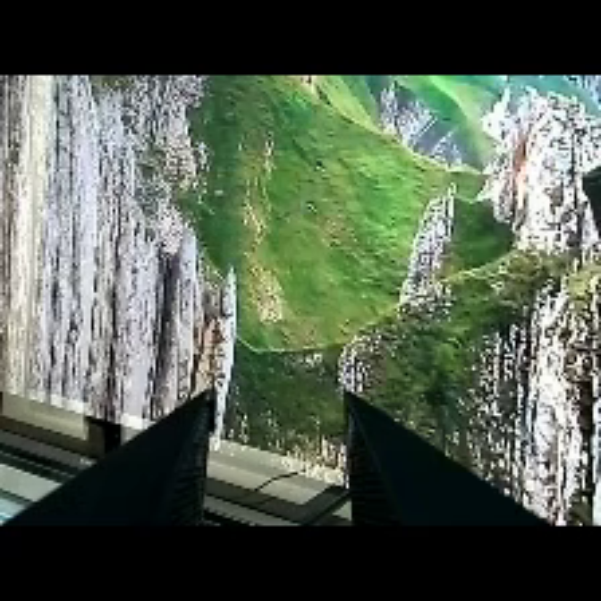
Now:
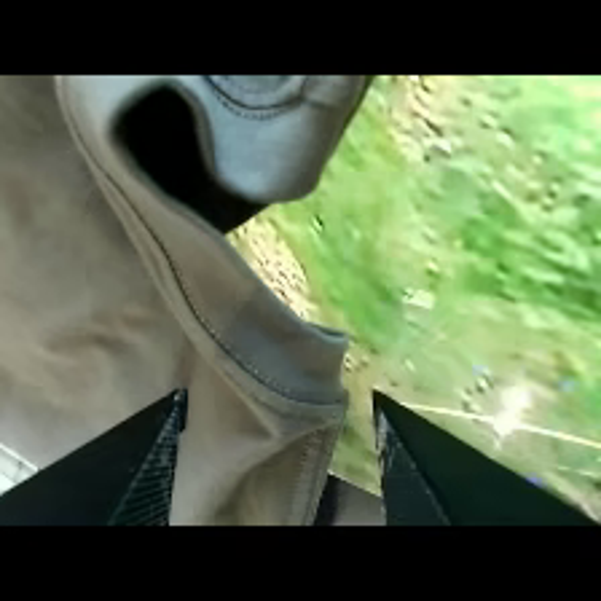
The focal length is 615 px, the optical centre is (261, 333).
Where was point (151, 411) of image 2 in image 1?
on the gripper
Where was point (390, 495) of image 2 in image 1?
on the gripper
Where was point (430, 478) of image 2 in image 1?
on the gripper
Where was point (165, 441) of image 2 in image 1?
on the gripper
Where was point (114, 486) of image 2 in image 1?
on the gripper
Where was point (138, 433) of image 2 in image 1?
on the gripper
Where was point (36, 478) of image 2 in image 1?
on the gripper
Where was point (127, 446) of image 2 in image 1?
on the gripper
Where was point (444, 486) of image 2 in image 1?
on the gripper
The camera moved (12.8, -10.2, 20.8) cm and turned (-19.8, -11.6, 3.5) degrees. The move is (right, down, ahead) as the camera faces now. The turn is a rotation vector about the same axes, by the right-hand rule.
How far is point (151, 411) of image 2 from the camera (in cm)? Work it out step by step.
Match in image 1: it moves with the camera, so can't triangulate
Estimated depth ≈ 14.8 cm
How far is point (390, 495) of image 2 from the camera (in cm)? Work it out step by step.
Match in image 1: it moves with the camera, so can't triangulate
Estimated depth ≈ 15.0 cm
